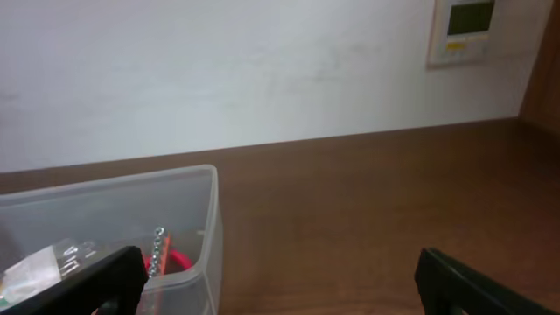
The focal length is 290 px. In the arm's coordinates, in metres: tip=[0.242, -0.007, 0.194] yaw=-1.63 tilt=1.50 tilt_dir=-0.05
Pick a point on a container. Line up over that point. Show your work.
Container: pixel (108, 211)
Spot straight below the gripper: below the image
Gap right in the image: about -0.256 m
Gap up in the image: about 0.239 m
Image right, in the arm's axes = (cos(yaw), sin(yaw)) = (cos(-1.63), sin(-1.63)) = (-0.059, -0.998)
Image up, in the arm's axes = (-sin(yaw), cos(yaw)) = (0.998, -0.059)
Move = gap right * image right + gap up * image up = -0.256 * (-0.059, -0.998) + 0.239 * (0.998, -0.059) = (0.254, 0.241) m
New position = tip + move = (0.242, -0.007) + (0.254, 0.241) = (0.496, 0.234) m
Distance to move = sqrt(0.254^2 + 0.241^2) = 0.350 m
Lined up before moving (within 0.02 m)? 0.350 >= 0.02, so no
